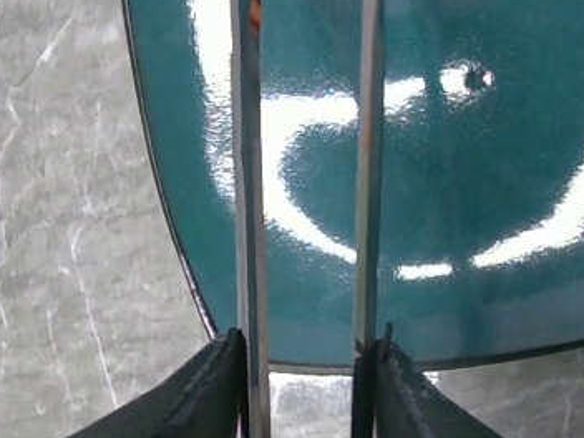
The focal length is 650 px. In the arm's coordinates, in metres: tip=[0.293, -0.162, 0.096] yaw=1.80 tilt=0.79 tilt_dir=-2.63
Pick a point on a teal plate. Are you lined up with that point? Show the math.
Teal plate: pixel (574, 88)
Where the gripper would land, going straight down: (372, 303)
Gap right in the picture ≈ 0.059 m
Gap up in the picture ≈ 0.066 m
Picture right, in the arm's axes = (cos(yaw), sin(yaw)) = (cos(1.80), sin(1.80)) = (-0.227, 0.974)
Picture up, in the arm's axes = (-sin(yaw), cos(yaw)) = (-0.974, -0.227)
Move = gap right · picture right + gap up · picture up = 0.059 · (-0.227, 0.974) + 0.066 · (-0.974, -0.227) = (-0.078, 0.042) m
Target = tip + move = (0.293, -0.162) + (-0.078, 0.042) = (0.215, -0.120) m
Distance to move = √((-0.078)² + 0.042²) = 0.089 m
Lined up (within 0.02 m)? 0.089 ≥ 0.02, so no
